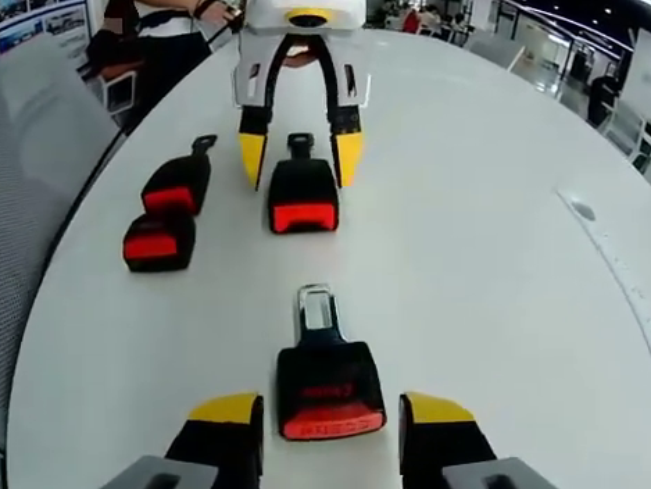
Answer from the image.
Query: What depth does the camera see the surface at 343,284 at, in centimetres? Number only.
Result: 19.4
Query: What depth does the camera see the surface at 74,250 at, in centimetres? Number only.
Result: 20.9
Query: What depth does the camera see the surface at 436,147 at, in centimetres? Number only.
Result: 33.2
Query: What depth does the camera see the surface at 281,168 at, in centimetres? Number only.
Result: 23.3
Query: What depth does the camera see the surface at 430,109 at, in centimetres? Number only.
Result: 42.2
